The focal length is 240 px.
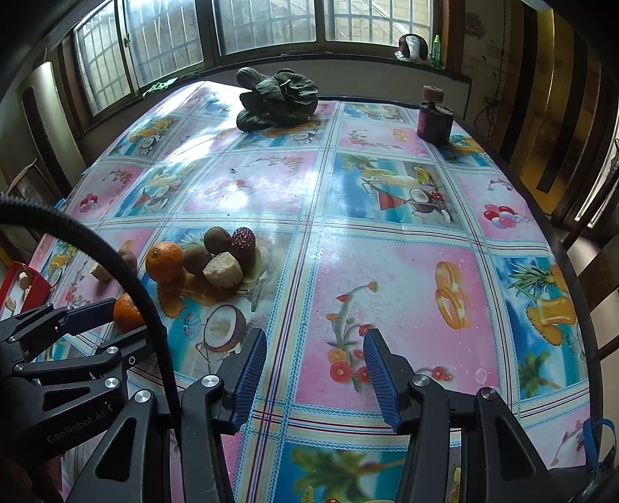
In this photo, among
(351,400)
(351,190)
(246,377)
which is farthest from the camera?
(351,190)

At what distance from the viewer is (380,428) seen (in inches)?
4.06

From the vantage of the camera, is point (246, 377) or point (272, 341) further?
point (272, 341)

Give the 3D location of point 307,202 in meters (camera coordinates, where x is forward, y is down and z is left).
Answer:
(0.208, -0.065, 0.004)

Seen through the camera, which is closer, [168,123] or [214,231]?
[214,231]

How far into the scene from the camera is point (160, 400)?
0.216 ft

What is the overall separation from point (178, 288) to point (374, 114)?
1.464 feet

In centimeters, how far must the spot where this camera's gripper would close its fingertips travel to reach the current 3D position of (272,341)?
2.5

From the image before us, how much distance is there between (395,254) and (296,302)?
8.1 cm

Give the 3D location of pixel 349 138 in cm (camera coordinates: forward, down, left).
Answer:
(29.7, -19.5, -5.5)

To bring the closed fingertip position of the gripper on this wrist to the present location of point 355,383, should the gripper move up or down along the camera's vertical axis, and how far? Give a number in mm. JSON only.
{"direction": "down", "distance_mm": 22}

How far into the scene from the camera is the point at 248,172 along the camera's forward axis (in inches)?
9.81

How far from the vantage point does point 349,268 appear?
164mm

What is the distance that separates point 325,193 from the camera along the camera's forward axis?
0.21m

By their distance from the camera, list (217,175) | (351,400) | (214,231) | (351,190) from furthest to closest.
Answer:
(217,175) → (351,190) → (214,231) → (351,400)

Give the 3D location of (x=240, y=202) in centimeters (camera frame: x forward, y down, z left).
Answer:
(21.5, -7.0, 6.8)

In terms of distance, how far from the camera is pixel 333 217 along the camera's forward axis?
0.641ft

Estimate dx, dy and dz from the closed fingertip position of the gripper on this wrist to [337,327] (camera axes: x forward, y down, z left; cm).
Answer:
(1.0, -0.5, -1.5)

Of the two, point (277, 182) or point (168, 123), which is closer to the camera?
point (277, 182)

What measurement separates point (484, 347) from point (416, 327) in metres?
0.05

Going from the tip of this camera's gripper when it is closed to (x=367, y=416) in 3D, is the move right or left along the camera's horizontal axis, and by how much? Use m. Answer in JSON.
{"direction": "right", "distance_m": 0.029}

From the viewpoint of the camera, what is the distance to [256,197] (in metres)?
0.22

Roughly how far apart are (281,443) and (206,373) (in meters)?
0.06

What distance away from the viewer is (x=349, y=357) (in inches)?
5.05

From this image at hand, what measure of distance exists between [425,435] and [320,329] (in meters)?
0.09

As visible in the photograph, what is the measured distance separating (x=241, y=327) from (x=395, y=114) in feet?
1.56

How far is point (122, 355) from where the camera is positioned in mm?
92
